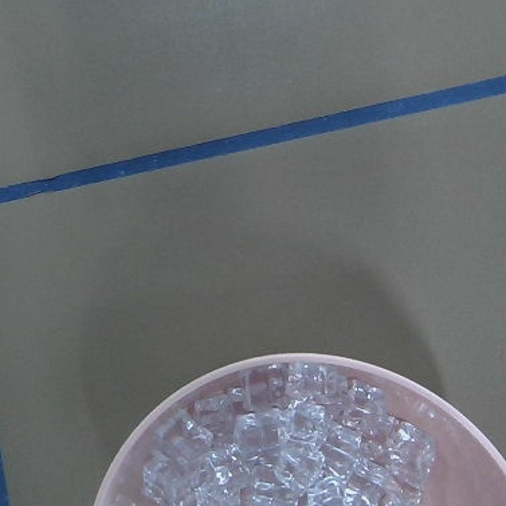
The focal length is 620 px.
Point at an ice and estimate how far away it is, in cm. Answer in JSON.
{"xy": [289, 462], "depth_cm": 31.8}
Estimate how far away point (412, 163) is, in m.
0.365
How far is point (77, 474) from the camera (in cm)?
38.5
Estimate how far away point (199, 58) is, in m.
0.384
